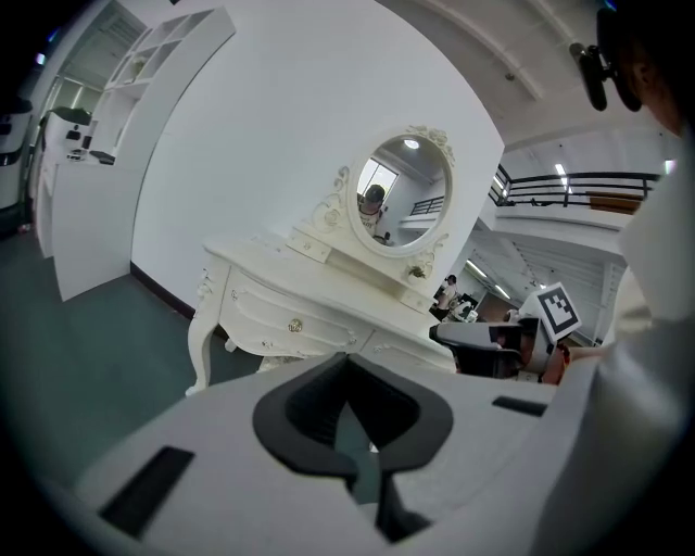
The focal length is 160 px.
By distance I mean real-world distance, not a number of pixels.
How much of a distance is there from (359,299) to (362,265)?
304 millimetres

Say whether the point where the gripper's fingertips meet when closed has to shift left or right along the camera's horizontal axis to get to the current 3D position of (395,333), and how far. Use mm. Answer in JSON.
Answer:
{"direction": "right", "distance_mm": 121}

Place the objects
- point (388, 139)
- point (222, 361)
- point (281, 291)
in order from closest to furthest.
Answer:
1. point (281, 291)
2. point (388, 139)
3. point (222, 361)

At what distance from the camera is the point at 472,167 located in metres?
0.685

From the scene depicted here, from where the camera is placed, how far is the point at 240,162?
1.942 ft

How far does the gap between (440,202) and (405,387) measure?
0.930m

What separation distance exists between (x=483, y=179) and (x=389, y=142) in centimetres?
62.4

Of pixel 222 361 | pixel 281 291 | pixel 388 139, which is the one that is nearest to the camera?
pixel 281 291

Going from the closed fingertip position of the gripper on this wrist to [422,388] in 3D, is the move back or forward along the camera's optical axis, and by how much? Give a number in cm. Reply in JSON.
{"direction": "back", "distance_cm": 4.8}

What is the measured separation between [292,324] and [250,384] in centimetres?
32.5

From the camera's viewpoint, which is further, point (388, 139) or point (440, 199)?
point (440, 199)

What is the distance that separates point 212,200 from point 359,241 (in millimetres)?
761

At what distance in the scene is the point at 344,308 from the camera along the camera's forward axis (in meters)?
0.378

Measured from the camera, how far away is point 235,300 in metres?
0.339

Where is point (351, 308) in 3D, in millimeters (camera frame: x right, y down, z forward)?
(7, 81, 386)

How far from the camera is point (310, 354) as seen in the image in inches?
16.39

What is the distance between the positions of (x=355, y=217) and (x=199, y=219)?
80.0cm

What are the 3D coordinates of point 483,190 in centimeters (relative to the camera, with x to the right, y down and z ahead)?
(80.7, -50.5, 74.6)

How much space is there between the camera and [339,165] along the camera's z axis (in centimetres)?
63.9

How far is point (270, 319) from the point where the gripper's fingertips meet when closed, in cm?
31.8

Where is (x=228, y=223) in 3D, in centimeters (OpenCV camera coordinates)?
(-57.7, -25.1, 66.9)

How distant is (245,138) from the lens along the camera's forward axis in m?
0.559

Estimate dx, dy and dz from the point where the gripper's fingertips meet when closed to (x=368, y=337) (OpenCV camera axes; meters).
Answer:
(0.048, 0.118, 0.323)

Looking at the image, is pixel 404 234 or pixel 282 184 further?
pixel 404 234

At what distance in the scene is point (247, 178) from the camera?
2.032 feet

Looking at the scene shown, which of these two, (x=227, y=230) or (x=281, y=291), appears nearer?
(x=281, y=291)

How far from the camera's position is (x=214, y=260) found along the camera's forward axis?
12.55 inches
